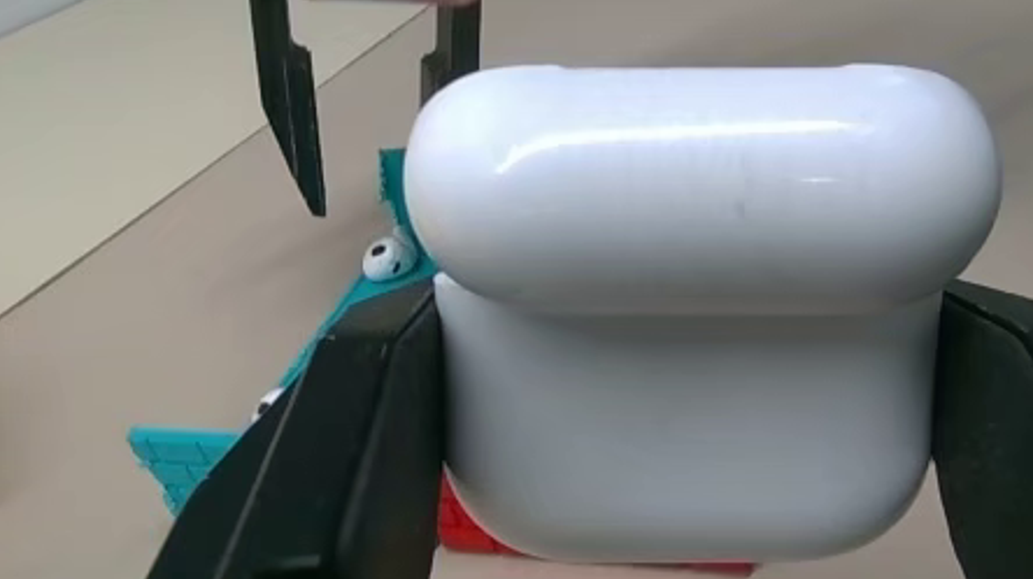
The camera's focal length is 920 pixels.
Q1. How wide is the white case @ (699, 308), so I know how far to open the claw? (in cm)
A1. Around 4.7 cm, I'd say.

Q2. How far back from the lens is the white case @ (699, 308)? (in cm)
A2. Roughly 7.8 cm from the viewpoint.

